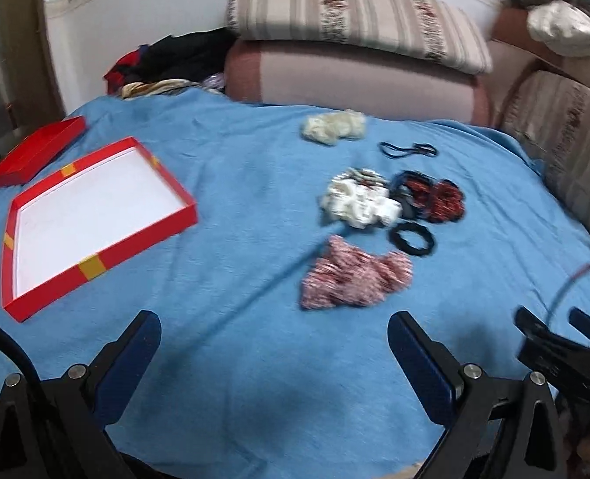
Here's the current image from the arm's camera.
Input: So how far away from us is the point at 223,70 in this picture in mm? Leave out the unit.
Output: 648
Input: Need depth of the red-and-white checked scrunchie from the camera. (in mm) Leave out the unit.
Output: 208
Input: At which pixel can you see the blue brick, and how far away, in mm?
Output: No blue brick visible
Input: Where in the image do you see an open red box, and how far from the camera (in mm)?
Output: 102,222, 272mm
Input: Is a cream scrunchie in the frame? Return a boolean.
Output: True
